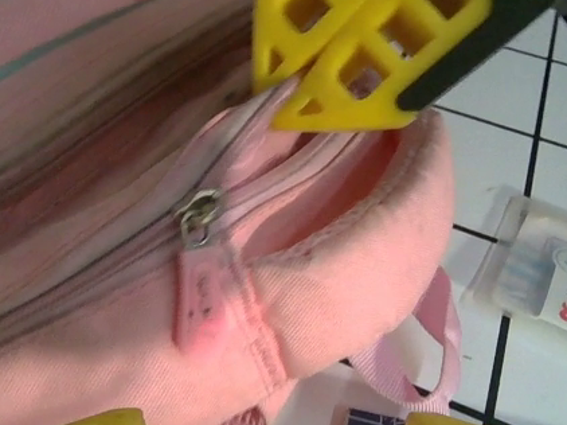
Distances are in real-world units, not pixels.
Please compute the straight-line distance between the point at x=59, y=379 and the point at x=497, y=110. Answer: 325 millimetres
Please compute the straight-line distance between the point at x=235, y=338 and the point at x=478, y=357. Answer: 141 millimetres
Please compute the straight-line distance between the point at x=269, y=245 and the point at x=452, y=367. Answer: 118 millimetres
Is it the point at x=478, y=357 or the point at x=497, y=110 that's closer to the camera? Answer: The point at x=478, y=357
